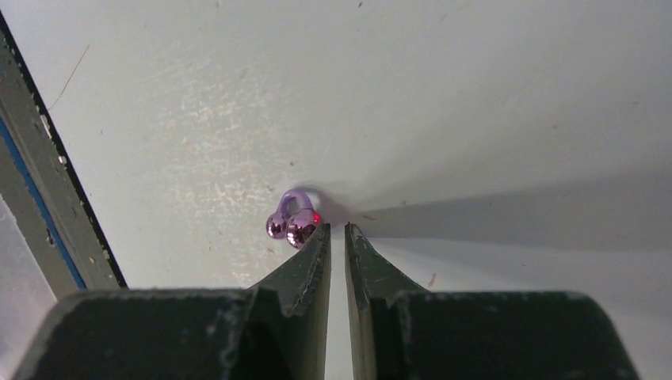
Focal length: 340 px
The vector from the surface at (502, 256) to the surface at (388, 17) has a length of 9.6 cm.
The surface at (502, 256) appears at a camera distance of 12.8 cm.
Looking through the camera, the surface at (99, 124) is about 20.8 cm away.
